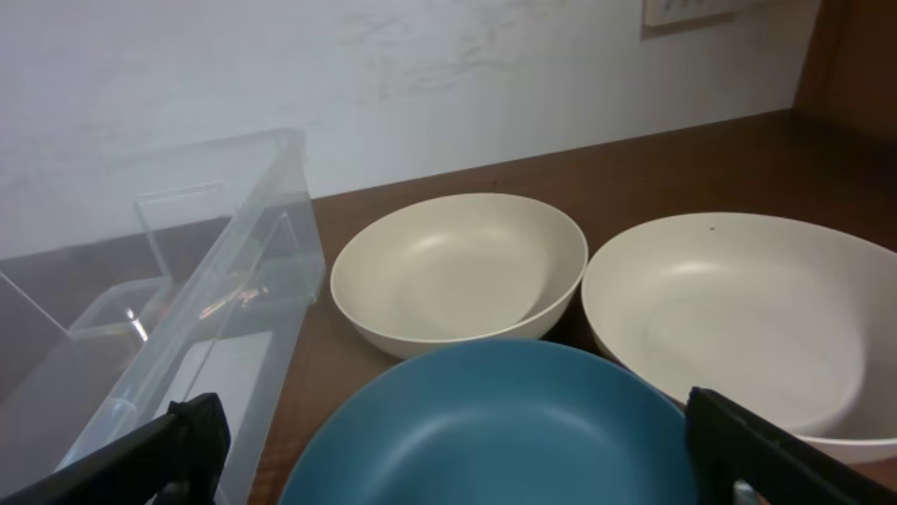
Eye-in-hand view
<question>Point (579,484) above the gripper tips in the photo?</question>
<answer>No.</answer>
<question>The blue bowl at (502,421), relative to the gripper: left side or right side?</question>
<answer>Right, as far as I can tell.</answer>
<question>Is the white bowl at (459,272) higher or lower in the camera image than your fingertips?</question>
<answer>The white bowl at (459,272) is higher in the camera image.</answer>
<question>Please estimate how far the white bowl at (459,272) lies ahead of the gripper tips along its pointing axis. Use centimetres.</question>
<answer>Roughly 30.5 centimetres ahead of the tips.</answer>
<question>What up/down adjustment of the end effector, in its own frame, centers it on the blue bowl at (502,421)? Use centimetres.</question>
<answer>Move 13.6 centimetres down.</answer>
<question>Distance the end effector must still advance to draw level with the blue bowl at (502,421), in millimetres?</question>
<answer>Something like 135 millimetres.</answer>
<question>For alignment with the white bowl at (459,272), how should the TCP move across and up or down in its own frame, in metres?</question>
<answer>You'd move 0.011 metres right and 0.123 metres down.</answer>
